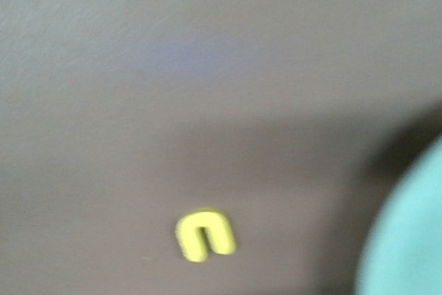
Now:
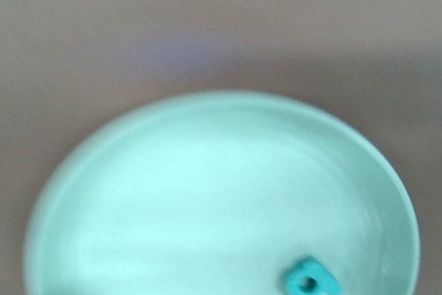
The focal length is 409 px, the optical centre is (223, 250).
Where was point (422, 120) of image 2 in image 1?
out of view
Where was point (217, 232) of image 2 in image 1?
out of view
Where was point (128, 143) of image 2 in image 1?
out of view
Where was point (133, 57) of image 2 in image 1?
out of view
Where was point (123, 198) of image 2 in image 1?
out of view
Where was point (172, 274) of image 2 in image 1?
out of view
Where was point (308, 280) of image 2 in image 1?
out of view
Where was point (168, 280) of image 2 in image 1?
out of view
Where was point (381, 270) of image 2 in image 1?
out of view
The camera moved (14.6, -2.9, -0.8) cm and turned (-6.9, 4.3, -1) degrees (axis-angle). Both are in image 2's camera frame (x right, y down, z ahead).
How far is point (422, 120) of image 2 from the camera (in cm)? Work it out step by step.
Match in image 1: out of view, so can't triangulate
Depth ≈ 19.7 cm
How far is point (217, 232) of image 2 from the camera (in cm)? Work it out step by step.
Match in image 1: out of view, so can't triangulate
Depth ≈ 21.8 cm
